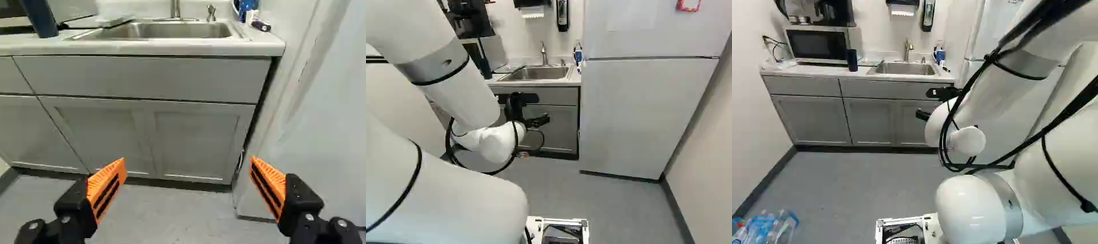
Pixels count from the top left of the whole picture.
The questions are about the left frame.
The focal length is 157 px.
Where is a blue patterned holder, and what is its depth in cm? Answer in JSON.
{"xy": [247, 0], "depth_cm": 71.8}
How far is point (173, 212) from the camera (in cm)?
85.0
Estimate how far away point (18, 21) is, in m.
0.635
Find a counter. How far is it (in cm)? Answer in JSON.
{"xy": [128, 46], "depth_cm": 49.0}
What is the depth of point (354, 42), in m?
0.304
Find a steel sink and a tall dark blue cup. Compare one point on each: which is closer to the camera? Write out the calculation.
Steel sink: at (168, 30), depth ≈ 84.0 cm
Tall dark blue cup: at (34, 10), depth ≈ 51.2 cm
Comparison: 51.2 < 84.0
Answer: tall dark blue cup
